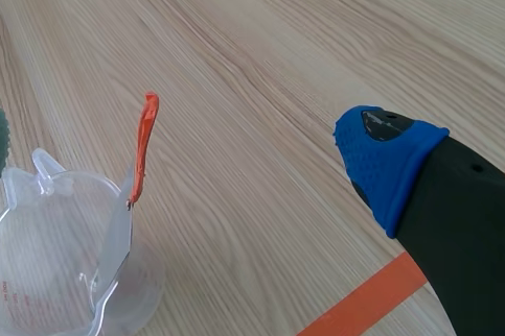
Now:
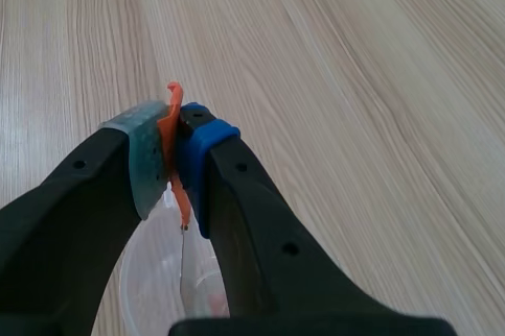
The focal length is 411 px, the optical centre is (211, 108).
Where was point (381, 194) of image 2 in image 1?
[240, 140]
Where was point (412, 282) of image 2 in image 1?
[278, 204]
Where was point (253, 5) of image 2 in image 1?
[113, 25]
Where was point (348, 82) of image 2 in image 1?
[200, 58]
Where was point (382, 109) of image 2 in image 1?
[232, 69]
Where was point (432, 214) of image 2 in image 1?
[286, 140]
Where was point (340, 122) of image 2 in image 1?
[198, 93]
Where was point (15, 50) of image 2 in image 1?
out of view
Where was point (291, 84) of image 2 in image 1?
[152, 77]
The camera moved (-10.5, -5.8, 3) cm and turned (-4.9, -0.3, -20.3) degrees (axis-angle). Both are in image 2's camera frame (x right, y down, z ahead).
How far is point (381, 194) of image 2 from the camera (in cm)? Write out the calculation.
Match in image 1: (240, 140)
Lens distortion: small
Corrected for the turn = (240, 140) rotated by (4.9, 0.3, 20.3) degrees = (235, 114)
Parallax in x = 235 - 381 = -146 px
Pixels from centre = 235 - 211 = 24 px
Depth = (focal length * move right - pixels from centre * move ahead) / parallax = (411 * (-10.5) - 24 * 3) / (-146) = (-4315.5 - 72) / (-146) = -4387.5 / (-146) = 30.1 cm
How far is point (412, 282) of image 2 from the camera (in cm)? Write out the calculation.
Match in image 1: (278, 204)
Lens distortion: small
Corrected for the turn = (278, 204) rotated by (4.9, 0.3, 20.3) degrees = (248, 186)
Parallax in x = 248 - 412 = -164 px
Pixels from centre = 248 - 211 = 37 px
Depth = (focal length * move right - pixels from centre * move ahead) / parallax = (411 * (-10.5) - 37 * 3) / (-164) = (-4315.5 - 111) / (-164) = -4426.5 / (-164) = 27.0 cm
